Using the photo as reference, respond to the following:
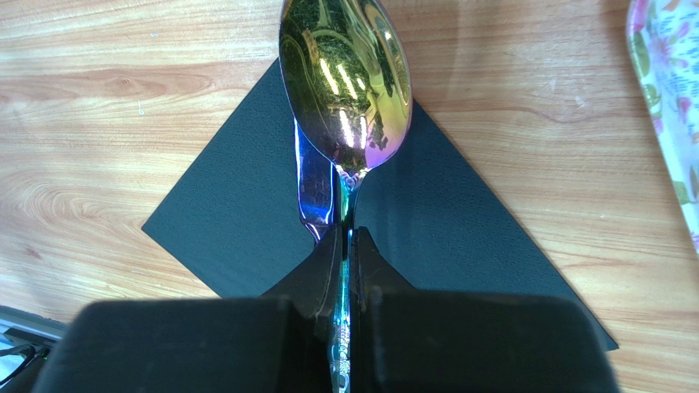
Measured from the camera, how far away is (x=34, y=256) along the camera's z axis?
1.069ft

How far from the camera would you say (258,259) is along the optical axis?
8.50 inches

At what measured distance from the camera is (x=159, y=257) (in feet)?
0.834

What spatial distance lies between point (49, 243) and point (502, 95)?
14.36 inches

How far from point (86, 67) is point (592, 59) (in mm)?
221

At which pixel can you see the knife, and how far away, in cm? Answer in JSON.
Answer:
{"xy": [314, 189], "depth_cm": 16.6}

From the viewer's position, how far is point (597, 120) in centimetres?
11.7

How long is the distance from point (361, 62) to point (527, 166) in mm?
78

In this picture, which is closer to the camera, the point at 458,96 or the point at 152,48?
the point at 458,96

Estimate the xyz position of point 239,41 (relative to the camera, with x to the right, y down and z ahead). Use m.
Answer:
(-0.043, -0.063, 0.143)

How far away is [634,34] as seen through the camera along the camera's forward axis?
0.090 m

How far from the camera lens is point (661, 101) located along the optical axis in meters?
0.096

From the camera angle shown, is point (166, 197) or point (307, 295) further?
point (166, 197)

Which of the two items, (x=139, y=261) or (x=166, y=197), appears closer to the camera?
(x=166, y=197)

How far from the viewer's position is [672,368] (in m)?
0.161

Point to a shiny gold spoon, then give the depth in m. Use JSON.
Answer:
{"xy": [344, 73], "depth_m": 0.099}

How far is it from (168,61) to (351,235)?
0.378ft

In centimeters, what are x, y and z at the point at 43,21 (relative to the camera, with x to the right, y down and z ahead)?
(-14.7, -8.5, 17.0)

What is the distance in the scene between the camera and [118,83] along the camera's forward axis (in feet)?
0.578
